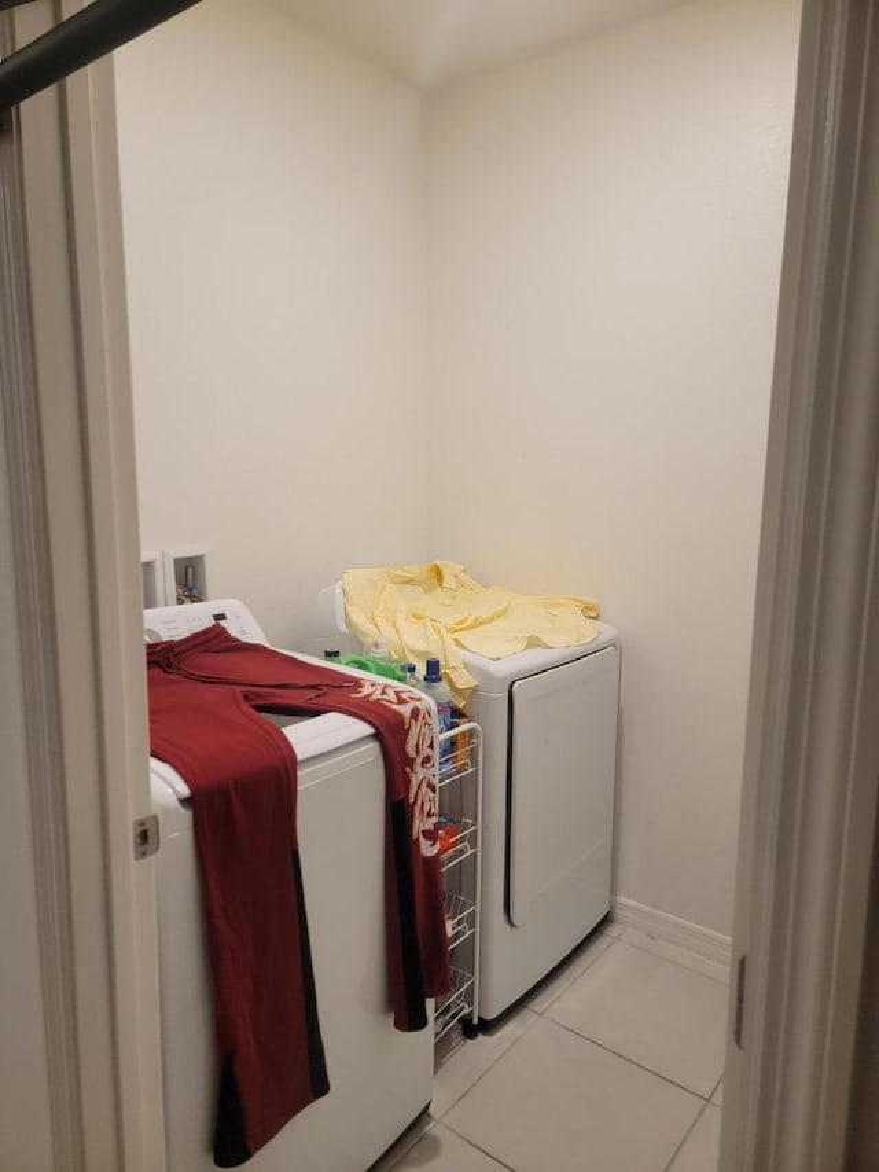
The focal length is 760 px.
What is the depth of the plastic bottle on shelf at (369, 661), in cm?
193.8
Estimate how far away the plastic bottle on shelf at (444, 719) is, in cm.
183.0
